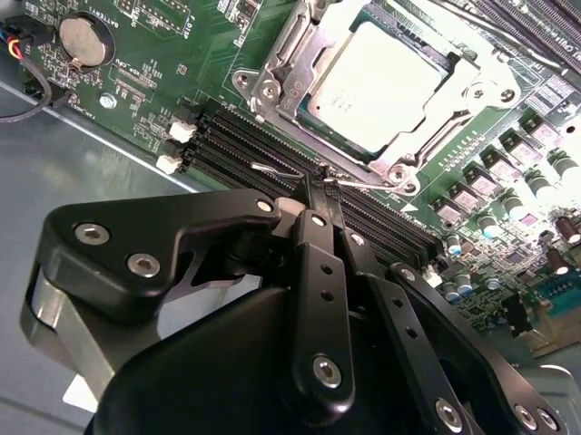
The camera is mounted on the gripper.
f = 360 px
Input: Is the surface at column 366, row 278 further back in the scene than the closed cpu cover seen at column 272, row 88?
Output: No
Input: Depth check: is the surface at column 300, row 241 in front of the surface at column 172, row 79 from the camera's point of view?
Output: Yes
Input: Looking at this photo, what's the depth of the surface at column 335, row 377 in metres? Reply in plain English.
Output: Somewhere near 0.063 m.
Input: I want to know how far the surface at column 497, row 362 is from the camera. Report lengths in metres. Reply in plain English.
Output: I'd estimate 0.091 m.
